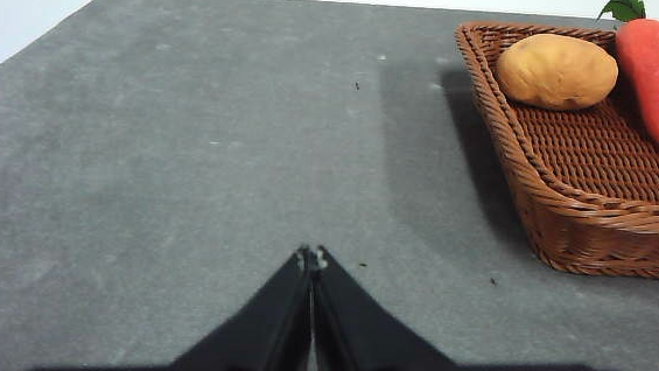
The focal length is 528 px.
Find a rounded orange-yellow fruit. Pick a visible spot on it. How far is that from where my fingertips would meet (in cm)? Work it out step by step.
Where the fingertips would meet: at (311, 263), depth ≈ 13.3 cm
Rounded orange-yellow fruit: at (556, 71), depth ≈ 42.6 cm
Ahead = object depth - fingertip depth = 42.6 - 13.3 = 29.3 cm
Right of the fingertips ≈ 19.6 cm
Down from the fingertips ≈ -9.5 cm
Straight-line distance = √(ahead² + right² + down²) = √(29.3² + 19.6² + (-9.5)²) = 36.5 cm
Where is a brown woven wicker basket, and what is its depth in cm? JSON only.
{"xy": [583, 215], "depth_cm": 25.4}
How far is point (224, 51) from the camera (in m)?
0.563
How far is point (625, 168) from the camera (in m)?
0.382
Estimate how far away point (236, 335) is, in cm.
8.7
